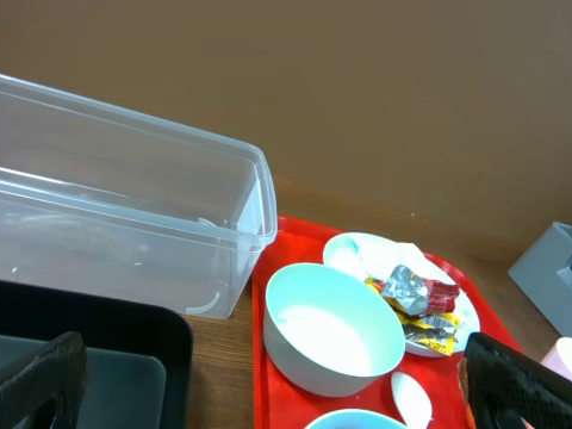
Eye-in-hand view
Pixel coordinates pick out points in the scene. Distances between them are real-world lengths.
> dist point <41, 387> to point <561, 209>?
Roughly 851 millimeters.
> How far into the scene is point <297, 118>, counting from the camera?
590 millimeters, roughly.
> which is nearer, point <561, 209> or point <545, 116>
point <545, 116>
